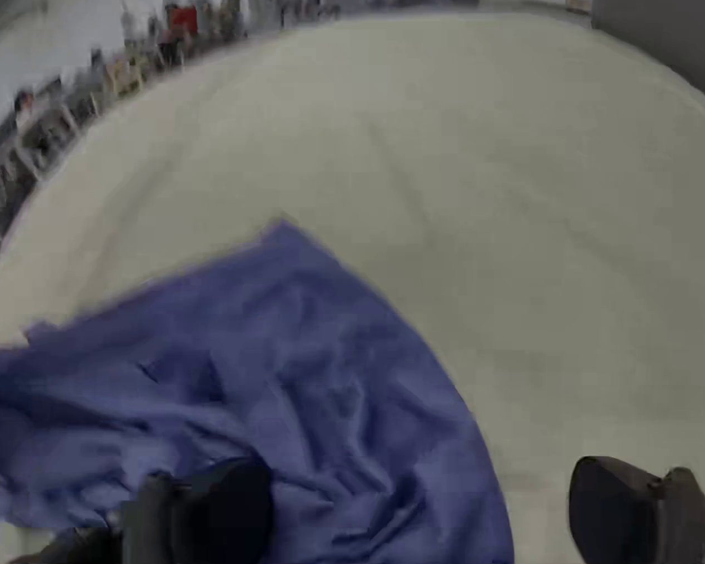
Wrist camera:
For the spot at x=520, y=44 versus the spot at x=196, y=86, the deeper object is the spot at x=196, y=86.
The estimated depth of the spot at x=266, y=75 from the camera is 49 cm.
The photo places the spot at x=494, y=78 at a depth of 35 cm.
